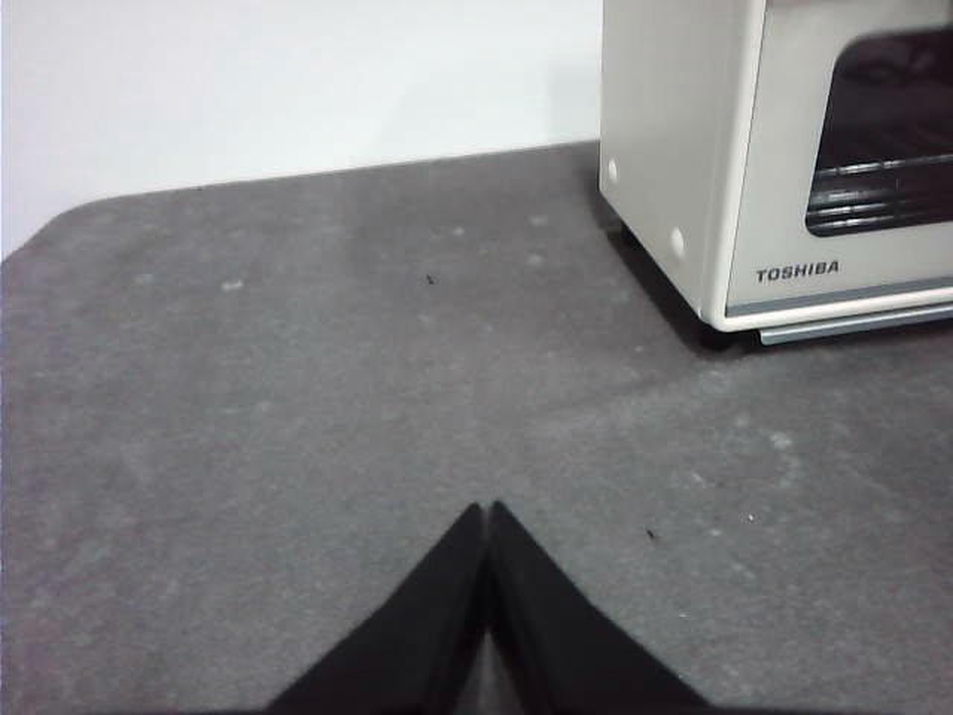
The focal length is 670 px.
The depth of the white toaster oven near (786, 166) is 29 cm.
